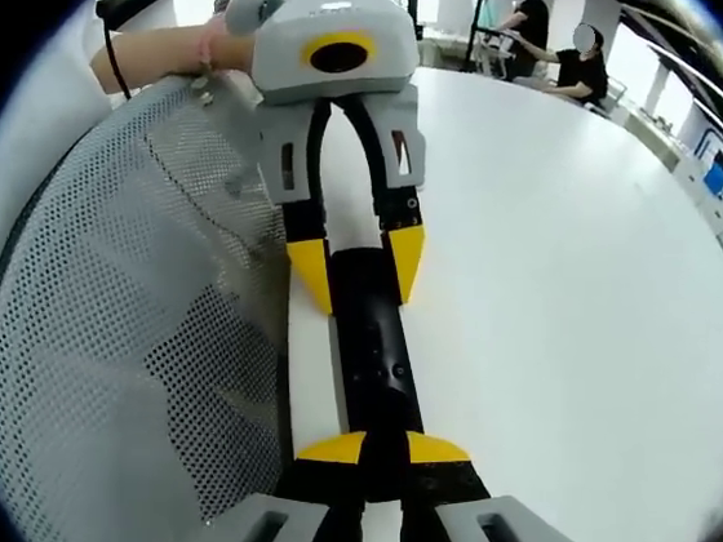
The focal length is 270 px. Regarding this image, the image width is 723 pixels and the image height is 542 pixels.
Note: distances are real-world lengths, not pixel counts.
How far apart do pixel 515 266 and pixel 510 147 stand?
0.21 metres

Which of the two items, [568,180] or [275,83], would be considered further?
[568,180]

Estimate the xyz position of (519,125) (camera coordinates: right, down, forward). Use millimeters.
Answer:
(253, -252, 352)

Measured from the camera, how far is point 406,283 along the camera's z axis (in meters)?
0.16

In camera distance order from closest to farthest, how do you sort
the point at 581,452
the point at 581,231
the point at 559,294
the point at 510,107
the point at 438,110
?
the point at 581,452, the point at 559,294, the point at 581,231, the point at 438,110, the point at 510,107

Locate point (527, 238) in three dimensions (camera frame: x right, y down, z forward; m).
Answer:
(0.143, -0.032, 0.205)

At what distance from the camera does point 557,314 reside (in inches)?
6.42

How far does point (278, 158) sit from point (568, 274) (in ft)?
0.77

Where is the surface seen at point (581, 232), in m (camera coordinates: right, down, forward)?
(0.223, -0.047, 0.211)

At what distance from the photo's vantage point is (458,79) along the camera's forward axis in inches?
19.79

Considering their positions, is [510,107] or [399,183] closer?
[399,183]

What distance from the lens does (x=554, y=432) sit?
0.12 m

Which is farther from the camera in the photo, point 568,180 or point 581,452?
point 568,180

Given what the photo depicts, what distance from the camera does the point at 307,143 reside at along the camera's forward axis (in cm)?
13.8

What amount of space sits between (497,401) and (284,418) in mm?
131

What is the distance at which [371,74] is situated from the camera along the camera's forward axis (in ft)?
0.35

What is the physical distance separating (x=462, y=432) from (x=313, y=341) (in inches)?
4.10

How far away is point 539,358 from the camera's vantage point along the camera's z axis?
146 mm

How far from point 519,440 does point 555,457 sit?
0.107ft

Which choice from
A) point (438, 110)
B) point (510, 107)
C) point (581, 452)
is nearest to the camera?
point (581, 452)

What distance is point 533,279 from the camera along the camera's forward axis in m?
0.18

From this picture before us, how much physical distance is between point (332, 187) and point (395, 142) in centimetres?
11.3

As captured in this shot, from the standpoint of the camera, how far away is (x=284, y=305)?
189 millimetres
